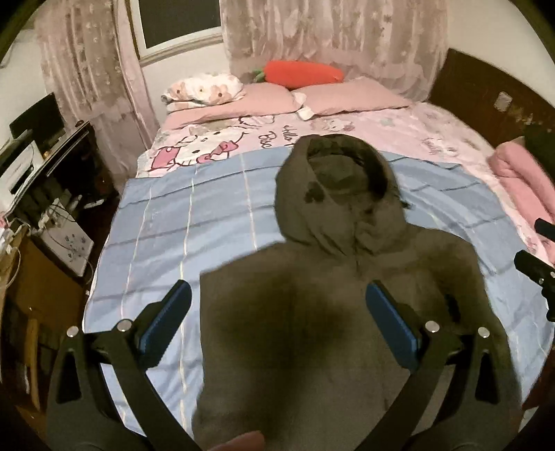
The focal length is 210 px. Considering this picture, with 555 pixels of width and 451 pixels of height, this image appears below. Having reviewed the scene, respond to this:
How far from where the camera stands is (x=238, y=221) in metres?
0.48

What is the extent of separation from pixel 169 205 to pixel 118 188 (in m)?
1.32

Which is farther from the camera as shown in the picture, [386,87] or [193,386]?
[386,87]

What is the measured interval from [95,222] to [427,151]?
2.10 meters

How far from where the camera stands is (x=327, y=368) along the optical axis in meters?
0.22

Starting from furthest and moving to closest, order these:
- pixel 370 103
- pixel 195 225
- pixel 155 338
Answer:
pixel 370 103 > pixel 195 225 > pixel 155 338

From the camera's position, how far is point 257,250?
1.310 ft

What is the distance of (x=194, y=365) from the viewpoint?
27.2cm

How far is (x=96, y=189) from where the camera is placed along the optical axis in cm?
114.2

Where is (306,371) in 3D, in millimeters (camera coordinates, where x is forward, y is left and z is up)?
(219, -36, -192)

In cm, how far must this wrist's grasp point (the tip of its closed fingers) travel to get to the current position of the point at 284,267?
24.3

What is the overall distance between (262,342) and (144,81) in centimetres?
150.8

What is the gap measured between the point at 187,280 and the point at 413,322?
1.311 feet

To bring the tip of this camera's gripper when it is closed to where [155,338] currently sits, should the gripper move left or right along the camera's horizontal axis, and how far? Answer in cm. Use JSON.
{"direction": "left", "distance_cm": 5.0}

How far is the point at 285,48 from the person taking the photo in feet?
3.15

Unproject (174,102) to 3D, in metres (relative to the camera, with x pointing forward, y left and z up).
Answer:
(0.847, 0.512, 0.584)

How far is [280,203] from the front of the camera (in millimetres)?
429

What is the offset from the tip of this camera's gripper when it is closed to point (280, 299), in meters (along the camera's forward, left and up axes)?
(0.173, -0.005, -0.083)

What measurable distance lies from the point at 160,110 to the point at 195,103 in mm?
519

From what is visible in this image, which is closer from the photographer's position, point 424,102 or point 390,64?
point 390,64

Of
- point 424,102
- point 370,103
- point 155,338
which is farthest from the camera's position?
point 424,102

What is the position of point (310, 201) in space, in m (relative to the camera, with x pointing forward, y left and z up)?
(0.392, -0.061, 0.034)

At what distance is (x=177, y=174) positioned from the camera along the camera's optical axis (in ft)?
2.07

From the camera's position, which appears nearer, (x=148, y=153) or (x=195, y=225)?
(x=195, y=225)

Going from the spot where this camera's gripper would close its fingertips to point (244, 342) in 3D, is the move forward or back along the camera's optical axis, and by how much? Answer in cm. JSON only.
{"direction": "forward", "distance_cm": 12.9}

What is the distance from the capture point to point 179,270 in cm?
39.9

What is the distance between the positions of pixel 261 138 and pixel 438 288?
72.1 centimetres
